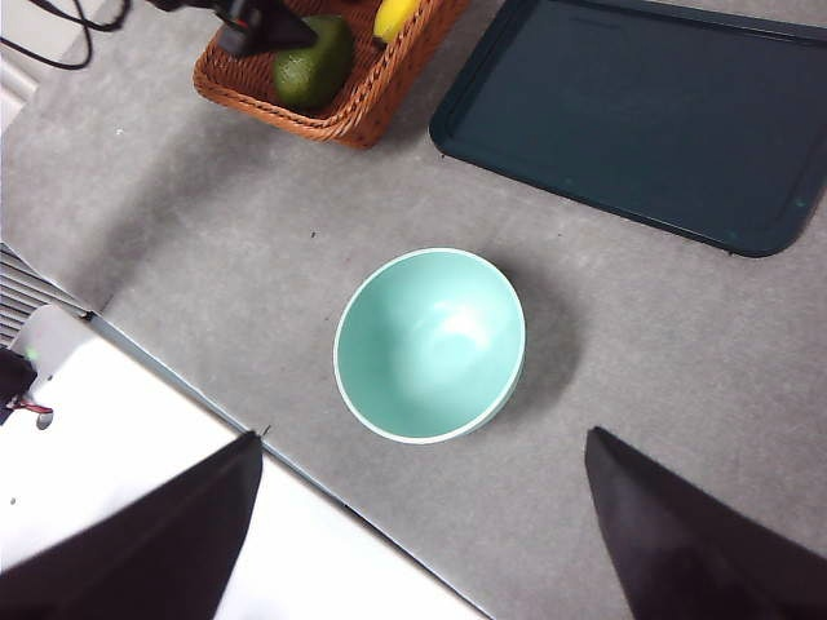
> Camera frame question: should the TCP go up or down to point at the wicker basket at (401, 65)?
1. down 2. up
2
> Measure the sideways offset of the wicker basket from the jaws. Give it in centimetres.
Left by 1.7 cm
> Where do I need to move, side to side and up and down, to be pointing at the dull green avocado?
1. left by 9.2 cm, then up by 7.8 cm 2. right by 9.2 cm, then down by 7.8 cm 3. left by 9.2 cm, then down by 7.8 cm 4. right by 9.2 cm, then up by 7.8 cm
1
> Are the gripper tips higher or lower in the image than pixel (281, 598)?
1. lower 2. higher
2
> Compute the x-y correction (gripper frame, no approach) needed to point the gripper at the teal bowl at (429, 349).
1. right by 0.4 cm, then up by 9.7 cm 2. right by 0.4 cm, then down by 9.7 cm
2
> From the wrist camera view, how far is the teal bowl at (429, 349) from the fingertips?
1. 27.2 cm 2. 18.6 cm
1
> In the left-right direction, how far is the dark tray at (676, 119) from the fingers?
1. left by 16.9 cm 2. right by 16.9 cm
2
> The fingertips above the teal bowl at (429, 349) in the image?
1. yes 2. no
2
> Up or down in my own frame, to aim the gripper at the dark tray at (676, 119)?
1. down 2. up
2
